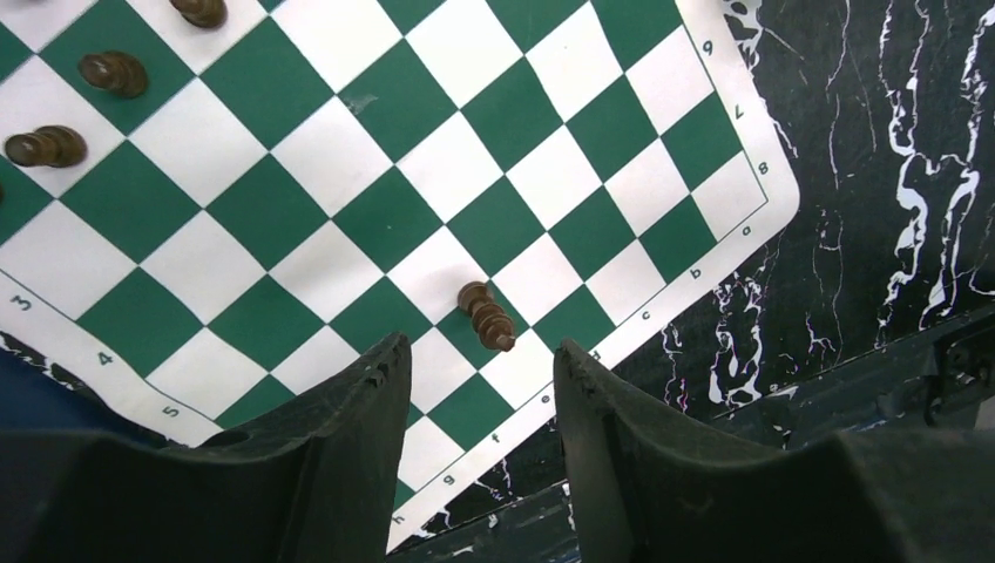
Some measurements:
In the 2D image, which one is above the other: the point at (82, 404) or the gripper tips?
the gripper tips
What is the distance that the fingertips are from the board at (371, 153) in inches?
4.5
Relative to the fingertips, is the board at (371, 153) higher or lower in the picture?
higher
